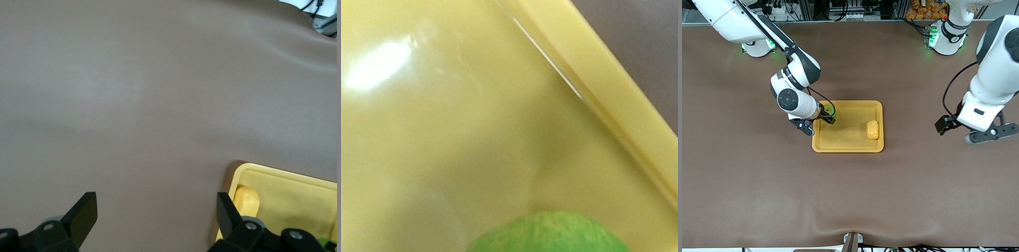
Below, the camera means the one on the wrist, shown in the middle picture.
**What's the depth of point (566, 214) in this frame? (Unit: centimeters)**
15.8 centimeters

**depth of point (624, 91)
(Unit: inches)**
6.2 inches

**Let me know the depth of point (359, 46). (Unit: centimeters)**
19.5 centimeters

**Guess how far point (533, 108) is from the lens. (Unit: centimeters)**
19.4 centimeters

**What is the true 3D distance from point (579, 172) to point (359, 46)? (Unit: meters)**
0.110 meters

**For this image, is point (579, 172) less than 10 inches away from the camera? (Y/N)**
Y

